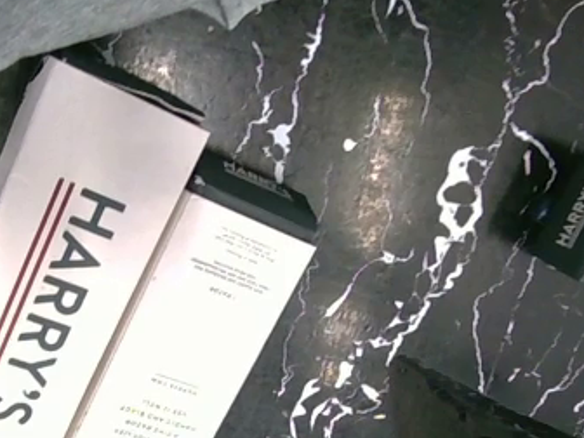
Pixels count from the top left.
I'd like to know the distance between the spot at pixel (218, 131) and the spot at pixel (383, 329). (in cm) 12.7 centimeters
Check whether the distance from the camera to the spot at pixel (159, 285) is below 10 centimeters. no
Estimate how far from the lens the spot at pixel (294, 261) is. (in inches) 10.3 inches
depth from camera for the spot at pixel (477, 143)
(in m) 0.317 meters
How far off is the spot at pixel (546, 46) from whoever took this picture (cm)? 31.6 centimeters
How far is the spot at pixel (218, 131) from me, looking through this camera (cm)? 27.3 centimeters
